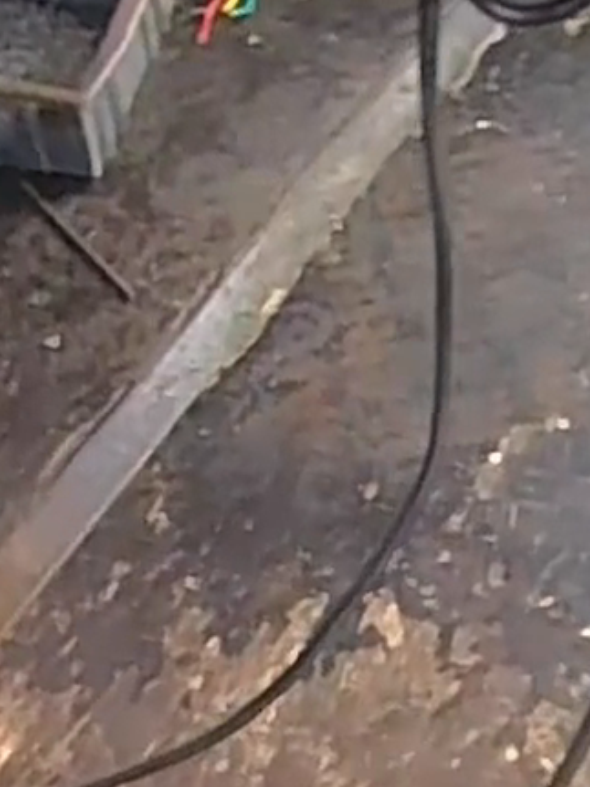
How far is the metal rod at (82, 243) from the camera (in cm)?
80.6
